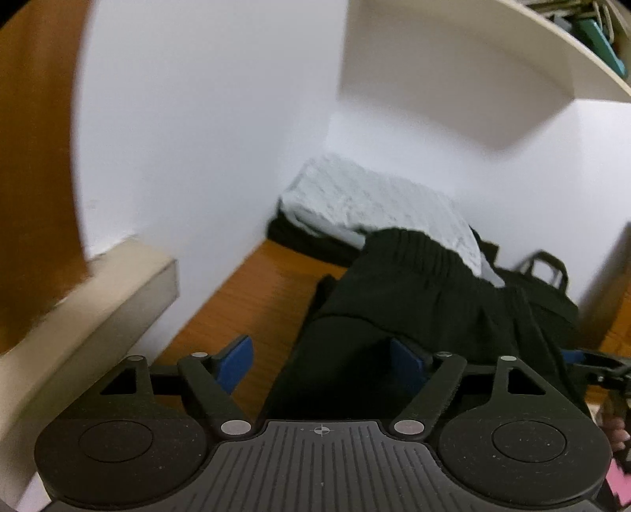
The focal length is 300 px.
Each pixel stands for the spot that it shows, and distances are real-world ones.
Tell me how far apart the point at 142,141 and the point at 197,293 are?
173mm

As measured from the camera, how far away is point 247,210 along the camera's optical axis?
1.052 ft

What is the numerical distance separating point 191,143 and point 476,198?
25.70 inches

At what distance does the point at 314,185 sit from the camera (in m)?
0.456

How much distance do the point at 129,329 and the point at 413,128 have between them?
63.8cm

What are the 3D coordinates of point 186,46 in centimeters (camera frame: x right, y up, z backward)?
(-7.8, 12.4, -11.7)

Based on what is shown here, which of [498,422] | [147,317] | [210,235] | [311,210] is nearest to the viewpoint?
[498,422]

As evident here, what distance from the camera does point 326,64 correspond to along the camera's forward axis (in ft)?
1.217

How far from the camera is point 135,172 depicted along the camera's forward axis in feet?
0.429

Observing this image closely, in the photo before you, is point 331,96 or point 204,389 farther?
point 331,96

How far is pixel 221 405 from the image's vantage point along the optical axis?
0.067 metres

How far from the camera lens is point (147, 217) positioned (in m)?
0.156

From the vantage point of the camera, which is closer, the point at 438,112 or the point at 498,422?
the point at 498,422

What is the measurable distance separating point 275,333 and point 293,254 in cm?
14.3

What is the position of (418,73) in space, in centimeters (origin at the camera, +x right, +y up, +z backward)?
(20.1, 41.3, -50.6)

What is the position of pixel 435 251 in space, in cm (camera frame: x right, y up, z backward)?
(9.4, 1.3, -23.6)

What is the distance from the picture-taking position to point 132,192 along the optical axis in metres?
0.134

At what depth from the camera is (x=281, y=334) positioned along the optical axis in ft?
0.945

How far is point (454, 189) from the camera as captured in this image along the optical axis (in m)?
0.629

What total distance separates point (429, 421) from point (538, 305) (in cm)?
77.1

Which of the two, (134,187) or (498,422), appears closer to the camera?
(498,422)

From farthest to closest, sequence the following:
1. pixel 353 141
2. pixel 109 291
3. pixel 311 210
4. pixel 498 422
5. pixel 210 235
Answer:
1. pixel 353 141
2. pixel 311 210
3. pixel 210 235
4. pixel 109 291
5. pixel 498 422

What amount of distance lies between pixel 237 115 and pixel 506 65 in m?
0.630
